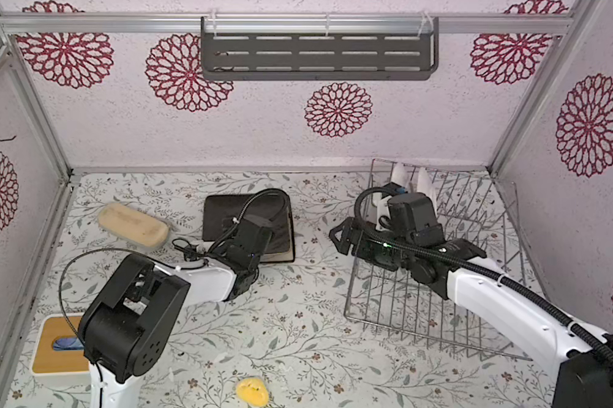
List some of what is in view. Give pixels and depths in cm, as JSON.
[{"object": "white round plate front", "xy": [400, 171], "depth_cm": 100.8}, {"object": "wire dish rack", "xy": [486, 211], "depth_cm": 115.0}, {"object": "yellow small piece", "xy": [253, 390], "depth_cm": 84.0}, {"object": "tan sponge block", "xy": [122, 221], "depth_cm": 107.6}]
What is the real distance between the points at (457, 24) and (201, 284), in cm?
75.8
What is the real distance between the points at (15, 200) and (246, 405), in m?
0.69
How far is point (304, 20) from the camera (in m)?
0.93
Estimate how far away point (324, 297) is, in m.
1.00
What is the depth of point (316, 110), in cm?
114.8
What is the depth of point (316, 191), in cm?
119.8
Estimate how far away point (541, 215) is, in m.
1.10
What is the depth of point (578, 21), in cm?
93.2
